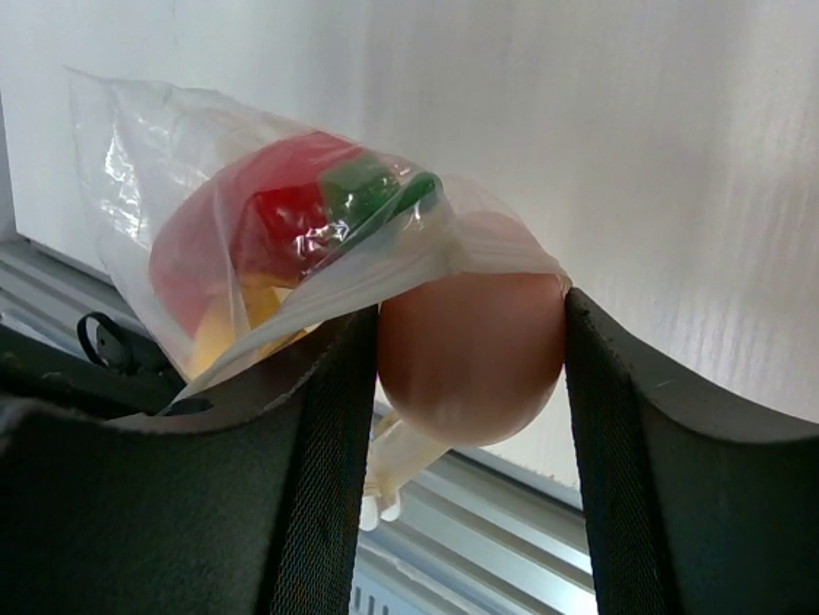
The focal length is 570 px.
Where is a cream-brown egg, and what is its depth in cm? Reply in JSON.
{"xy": [470, 367], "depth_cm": 12.9}
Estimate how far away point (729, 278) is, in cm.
21.6
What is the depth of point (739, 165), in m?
0.210
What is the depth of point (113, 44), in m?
0.419
